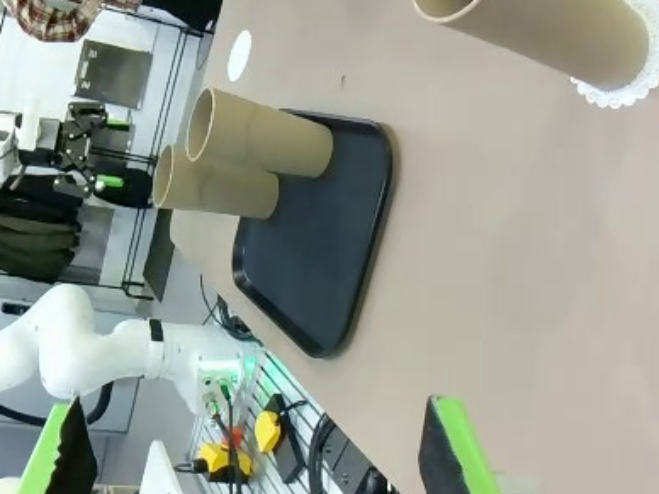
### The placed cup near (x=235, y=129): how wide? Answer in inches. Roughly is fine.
3

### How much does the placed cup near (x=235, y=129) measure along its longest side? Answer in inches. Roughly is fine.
7

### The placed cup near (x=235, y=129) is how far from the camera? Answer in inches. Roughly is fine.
26

